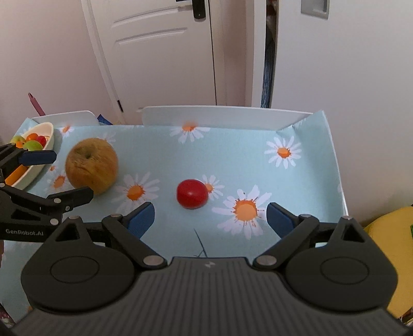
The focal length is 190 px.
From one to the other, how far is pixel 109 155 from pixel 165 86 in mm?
1112

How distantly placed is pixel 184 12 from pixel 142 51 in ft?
1.20

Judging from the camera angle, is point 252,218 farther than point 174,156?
No

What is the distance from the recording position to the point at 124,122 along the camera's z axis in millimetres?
1479

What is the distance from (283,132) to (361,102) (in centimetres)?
19.9

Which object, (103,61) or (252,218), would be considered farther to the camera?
(103,61)

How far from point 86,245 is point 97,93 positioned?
1.43 metres

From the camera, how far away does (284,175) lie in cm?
22.3

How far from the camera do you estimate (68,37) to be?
2.479ft

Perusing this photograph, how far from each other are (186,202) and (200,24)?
1.02 meters

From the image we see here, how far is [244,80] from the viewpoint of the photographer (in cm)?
108.7

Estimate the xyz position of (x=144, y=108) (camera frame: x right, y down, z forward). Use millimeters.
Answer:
(-103, -78, 288)

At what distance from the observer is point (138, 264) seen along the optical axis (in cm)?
5.3

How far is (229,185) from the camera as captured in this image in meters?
0.22

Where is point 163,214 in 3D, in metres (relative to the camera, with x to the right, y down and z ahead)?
(-0.050, 0.061, 0.202)

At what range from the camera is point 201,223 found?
0.633 ft

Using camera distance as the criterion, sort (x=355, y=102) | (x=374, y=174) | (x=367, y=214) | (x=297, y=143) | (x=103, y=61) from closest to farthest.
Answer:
(x=297, y=143), (x=355, y=102), (x=374, y=174), (x=367, y=214), (x=103, y=61)

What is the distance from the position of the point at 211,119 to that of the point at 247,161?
0.09m

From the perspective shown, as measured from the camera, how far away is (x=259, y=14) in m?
0.21

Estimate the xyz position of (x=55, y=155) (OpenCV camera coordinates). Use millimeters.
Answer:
(-208, -3, 202)

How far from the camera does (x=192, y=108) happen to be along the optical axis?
27.6 cm

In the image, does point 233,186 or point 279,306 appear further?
point 233,186

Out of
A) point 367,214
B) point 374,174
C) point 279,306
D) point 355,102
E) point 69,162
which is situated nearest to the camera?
point 279,306
